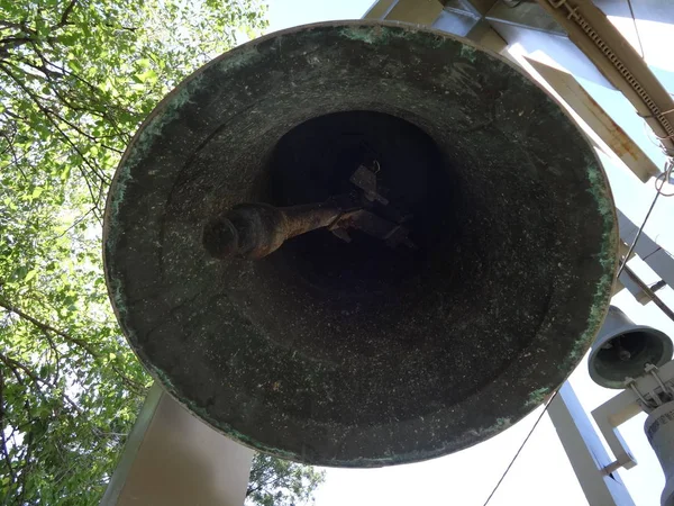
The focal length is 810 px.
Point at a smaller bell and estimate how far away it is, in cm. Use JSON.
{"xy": [626, 350], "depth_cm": 282.7}
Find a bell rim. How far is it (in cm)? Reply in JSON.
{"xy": [369, 461], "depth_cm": 181.3}
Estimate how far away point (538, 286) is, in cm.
181.4
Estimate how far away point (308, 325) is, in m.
2.07
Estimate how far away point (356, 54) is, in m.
1.49
